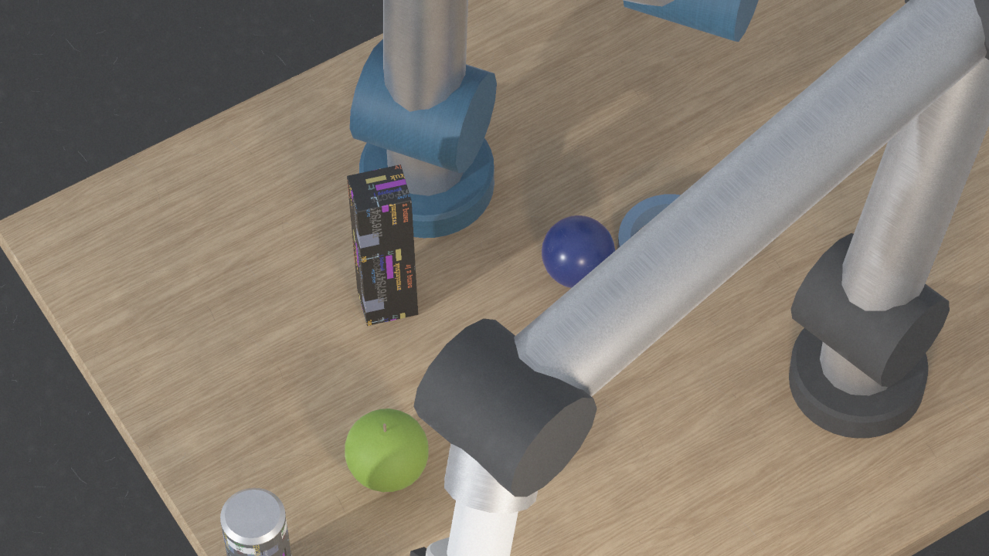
Estimate depth: the ball seen at <575, 249>. Roughly is fine. roughly 2.5m
Estimate depth: the box seen at <383, 244>. Roughly is fine. roughly 2.4m
Estimate depth: the point at <926, 375>. Roughly is fine. roughly 2.4m
